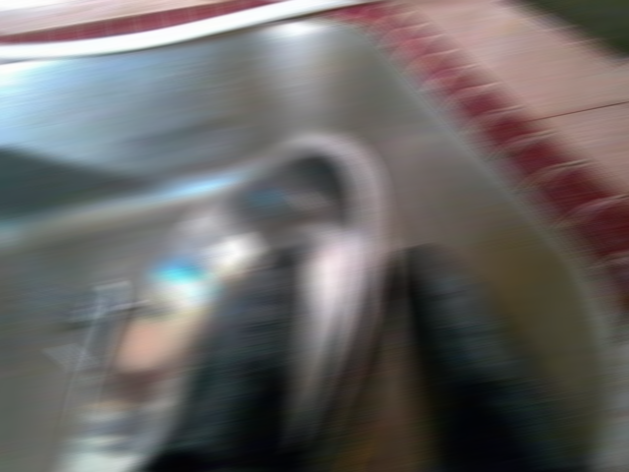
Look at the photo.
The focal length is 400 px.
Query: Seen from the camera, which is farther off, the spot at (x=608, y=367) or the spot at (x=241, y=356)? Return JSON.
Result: {"estimate": "spot at (x=608, y=367)"}
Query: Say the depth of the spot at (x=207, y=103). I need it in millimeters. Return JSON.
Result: {"estimate_mm": 298}
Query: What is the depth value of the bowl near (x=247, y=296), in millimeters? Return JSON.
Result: {"estimate_mm": 74}
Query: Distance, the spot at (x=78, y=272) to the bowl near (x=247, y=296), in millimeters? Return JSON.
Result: {"estimate_mm": 295}
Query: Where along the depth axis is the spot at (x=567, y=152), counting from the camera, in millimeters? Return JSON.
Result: {"estimate_mm": 144}
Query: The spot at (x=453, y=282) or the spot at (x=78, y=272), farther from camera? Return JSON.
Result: {"estimate": "spot at (x=78, y=272)"}
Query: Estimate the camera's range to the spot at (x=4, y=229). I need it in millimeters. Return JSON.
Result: {"estimate_mm": 318}
